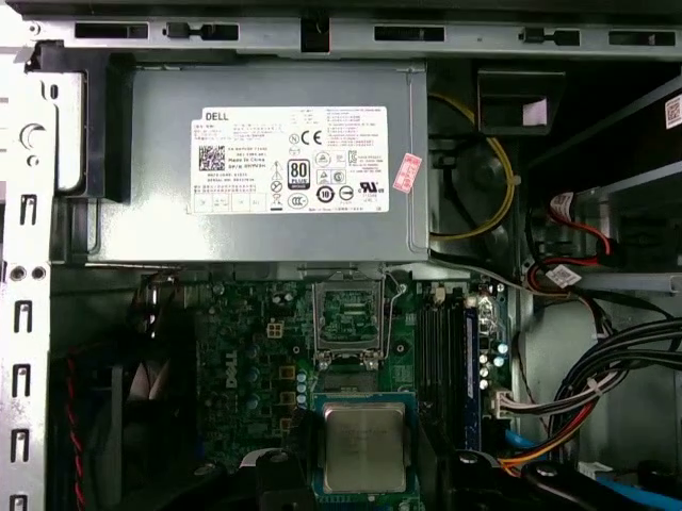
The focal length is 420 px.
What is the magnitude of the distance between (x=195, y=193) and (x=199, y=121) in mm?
28

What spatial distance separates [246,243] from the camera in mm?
165

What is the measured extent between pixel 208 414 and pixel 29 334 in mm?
176

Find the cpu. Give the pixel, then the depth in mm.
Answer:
(366, 447), 149 mm

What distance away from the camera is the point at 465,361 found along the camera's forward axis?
29.2cm

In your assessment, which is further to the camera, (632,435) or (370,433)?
(632,435)

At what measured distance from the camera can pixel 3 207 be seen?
165 mm

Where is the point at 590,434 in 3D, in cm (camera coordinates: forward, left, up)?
(32.4, -19.4, -13.6)

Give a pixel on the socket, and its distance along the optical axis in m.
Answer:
(350,314), 0.306 m

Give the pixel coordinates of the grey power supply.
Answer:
[256,160]

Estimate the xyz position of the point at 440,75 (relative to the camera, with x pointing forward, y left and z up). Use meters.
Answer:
(0.184, -0.044, 0.082)

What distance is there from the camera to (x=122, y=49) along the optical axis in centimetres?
15.6

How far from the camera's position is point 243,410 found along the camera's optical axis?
30.0 cm

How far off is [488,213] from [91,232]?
0.872ft

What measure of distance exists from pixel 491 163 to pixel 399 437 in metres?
0.243

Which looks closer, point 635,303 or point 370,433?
point 370,433

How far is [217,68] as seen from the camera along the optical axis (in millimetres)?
166

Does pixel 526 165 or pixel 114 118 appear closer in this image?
pixel 114 118

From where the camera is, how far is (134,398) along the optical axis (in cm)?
19.0

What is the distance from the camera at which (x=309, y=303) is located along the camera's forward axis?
1.001 feet
